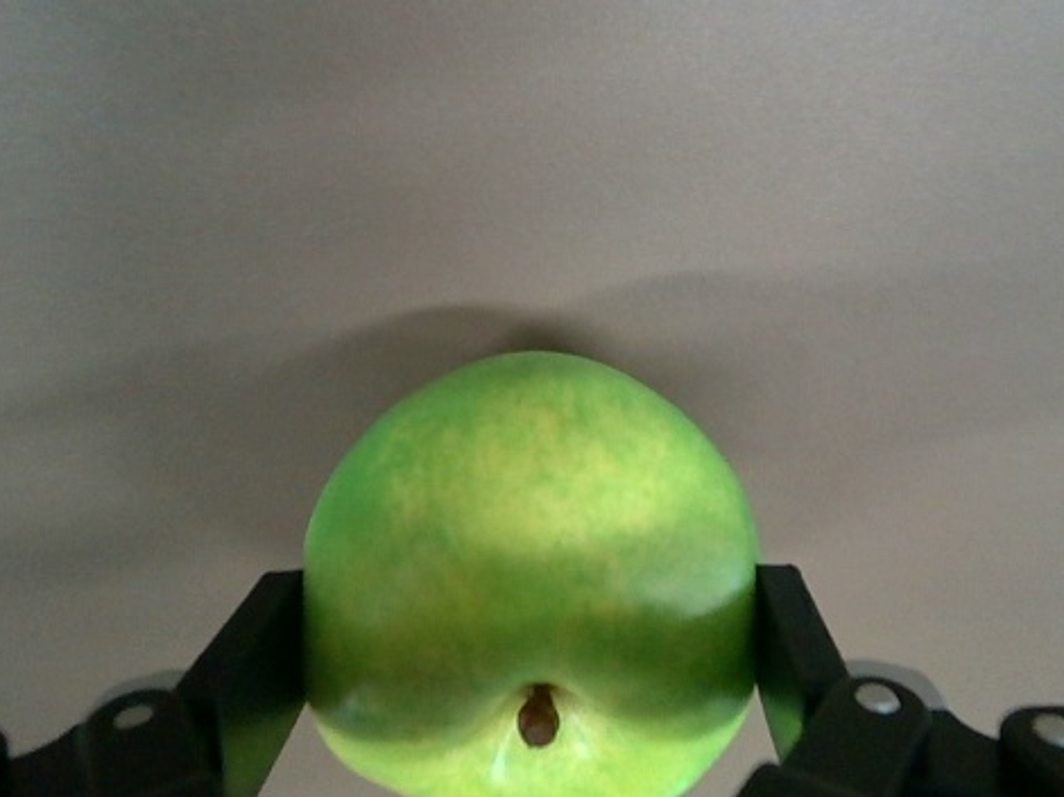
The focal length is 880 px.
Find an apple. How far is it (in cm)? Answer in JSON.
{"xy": [530, 553], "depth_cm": 13.0}
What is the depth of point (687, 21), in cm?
16.7
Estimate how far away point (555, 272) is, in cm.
18.7
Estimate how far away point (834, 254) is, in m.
0.19
